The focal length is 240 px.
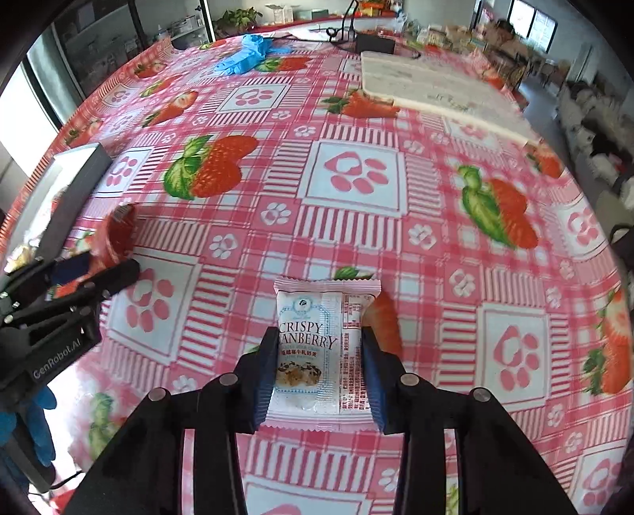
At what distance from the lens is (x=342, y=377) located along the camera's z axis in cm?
10.1

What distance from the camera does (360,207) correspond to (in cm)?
15.7

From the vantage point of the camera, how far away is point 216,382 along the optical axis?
0.235 feet

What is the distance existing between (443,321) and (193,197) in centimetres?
19.4

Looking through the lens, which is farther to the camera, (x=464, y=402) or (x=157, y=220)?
(x=157, y=220)

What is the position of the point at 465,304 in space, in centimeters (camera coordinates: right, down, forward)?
(9.0, 2.1, 13.1)

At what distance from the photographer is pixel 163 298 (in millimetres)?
136

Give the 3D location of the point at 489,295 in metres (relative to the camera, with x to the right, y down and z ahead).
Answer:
(0.112, 0.016, 0.132)

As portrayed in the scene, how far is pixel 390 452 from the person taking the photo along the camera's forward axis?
10.1cm

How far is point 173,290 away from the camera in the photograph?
0.452 feet

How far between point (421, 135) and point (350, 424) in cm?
23.5

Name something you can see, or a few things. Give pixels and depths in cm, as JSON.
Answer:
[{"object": "white Crispy Cranberry packet", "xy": [317, 341], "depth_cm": 10.8}]

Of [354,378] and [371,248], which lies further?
[371,248]

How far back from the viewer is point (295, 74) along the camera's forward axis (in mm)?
247

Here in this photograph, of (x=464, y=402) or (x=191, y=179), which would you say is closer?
(x=464, y=402)

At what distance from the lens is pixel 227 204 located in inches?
6.33

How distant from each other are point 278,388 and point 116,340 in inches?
5.00
